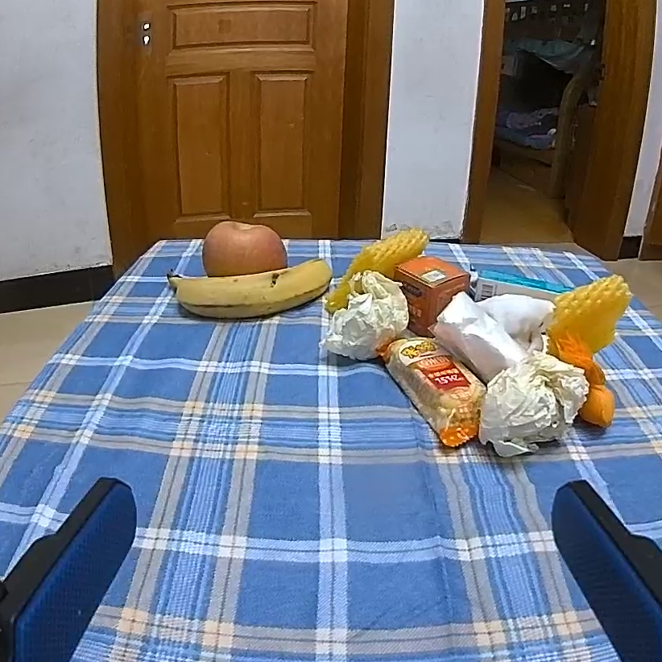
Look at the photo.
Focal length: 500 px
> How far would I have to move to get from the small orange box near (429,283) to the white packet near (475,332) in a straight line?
0.067 meters
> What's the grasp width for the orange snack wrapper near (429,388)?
0.041 meters
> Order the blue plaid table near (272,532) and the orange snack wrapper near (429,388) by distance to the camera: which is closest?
the blue plaid table
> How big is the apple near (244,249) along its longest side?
0.072 meters
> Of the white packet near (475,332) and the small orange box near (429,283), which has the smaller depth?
the white packet
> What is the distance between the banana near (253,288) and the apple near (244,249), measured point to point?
0.043 meters
